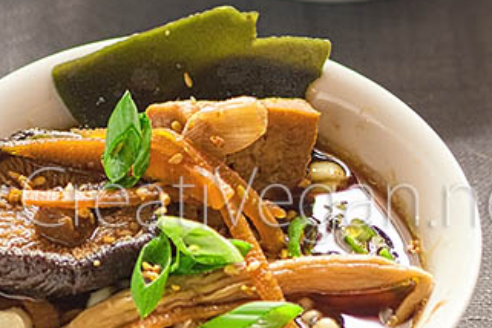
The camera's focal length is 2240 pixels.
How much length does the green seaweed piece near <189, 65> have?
5.8 centimeters.
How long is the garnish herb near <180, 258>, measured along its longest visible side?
2.4 centimeters.
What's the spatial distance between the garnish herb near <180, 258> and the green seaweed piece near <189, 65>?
5.3 centimeters.
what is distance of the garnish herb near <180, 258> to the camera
43.0 centimeters.
